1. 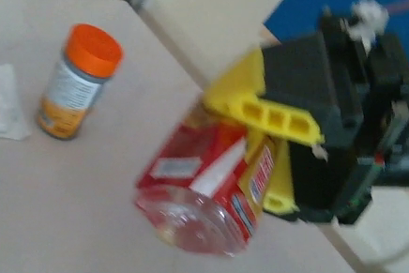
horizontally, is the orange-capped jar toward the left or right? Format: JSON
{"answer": "left"}
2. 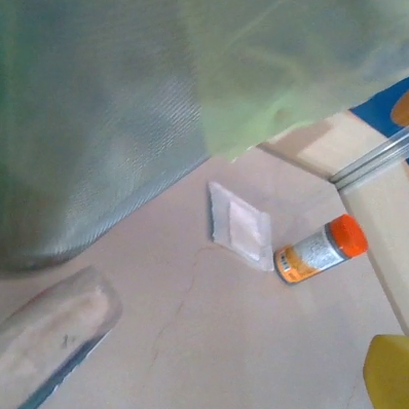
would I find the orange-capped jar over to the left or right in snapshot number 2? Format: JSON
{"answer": "right"}
